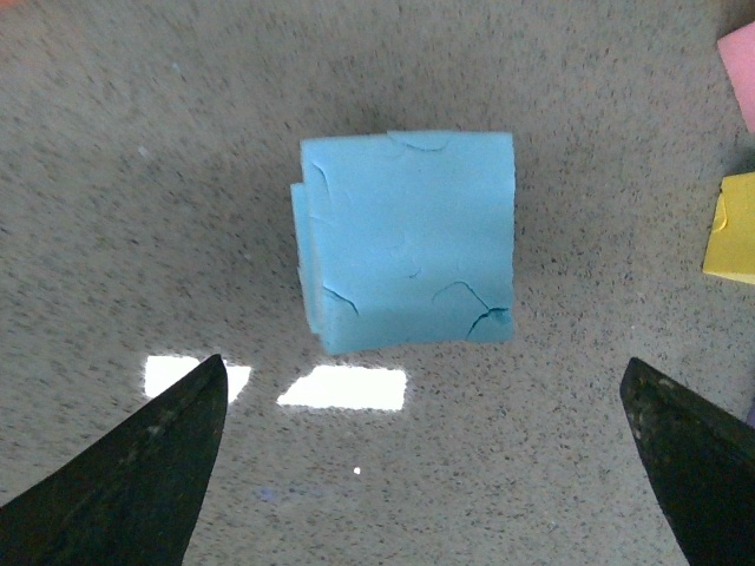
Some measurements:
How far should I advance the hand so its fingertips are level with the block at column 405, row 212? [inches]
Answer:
1.8 inches
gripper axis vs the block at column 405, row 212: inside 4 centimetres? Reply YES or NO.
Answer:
YES
